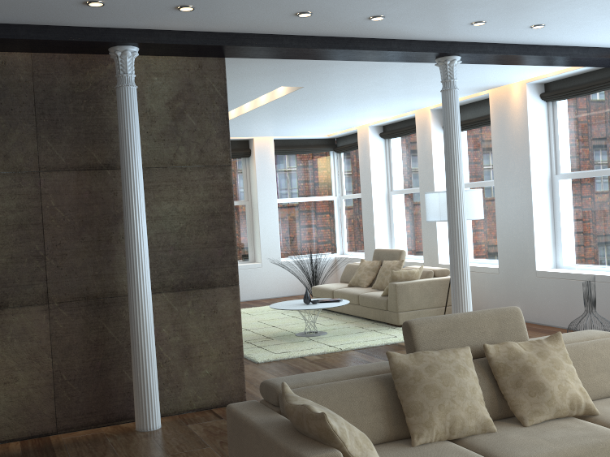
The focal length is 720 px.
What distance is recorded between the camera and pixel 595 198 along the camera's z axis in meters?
8.60

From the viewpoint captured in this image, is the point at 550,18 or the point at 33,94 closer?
the point at 33,94

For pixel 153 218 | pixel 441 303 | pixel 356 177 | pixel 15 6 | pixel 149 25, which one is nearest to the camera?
pixel 15 6

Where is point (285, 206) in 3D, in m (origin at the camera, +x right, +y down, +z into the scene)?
(-0.38, -0.42, 13.93)

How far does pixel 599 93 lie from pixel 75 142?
606 cm

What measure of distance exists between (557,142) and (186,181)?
5310mm

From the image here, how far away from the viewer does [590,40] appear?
6809 millimetres

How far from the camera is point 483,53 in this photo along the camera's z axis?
21.5 ft

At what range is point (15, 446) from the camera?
17.0 feet

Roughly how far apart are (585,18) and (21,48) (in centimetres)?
440

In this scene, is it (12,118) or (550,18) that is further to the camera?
(550,18)

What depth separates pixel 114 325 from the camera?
18.3 ft

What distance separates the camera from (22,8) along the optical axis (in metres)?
4.55

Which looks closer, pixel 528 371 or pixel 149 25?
pixel 528 371

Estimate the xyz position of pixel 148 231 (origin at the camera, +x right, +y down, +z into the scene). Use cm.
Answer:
(-125, 3, 570)

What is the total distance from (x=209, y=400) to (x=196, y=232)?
1390 millimetres

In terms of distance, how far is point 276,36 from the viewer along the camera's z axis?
225 inches

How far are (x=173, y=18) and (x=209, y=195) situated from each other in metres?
1.50

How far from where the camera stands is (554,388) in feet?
12.8

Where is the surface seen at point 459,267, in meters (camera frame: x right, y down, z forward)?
(1.39, 0.35, 6.60)

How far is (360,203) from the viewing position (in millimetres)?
13686

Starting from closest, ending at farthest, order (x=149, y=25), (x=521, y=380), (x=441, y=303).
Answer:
(x=521, y=380), (x=149, y=25), (x=441, y=303)

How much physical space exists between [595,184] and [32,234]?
6.38 metres
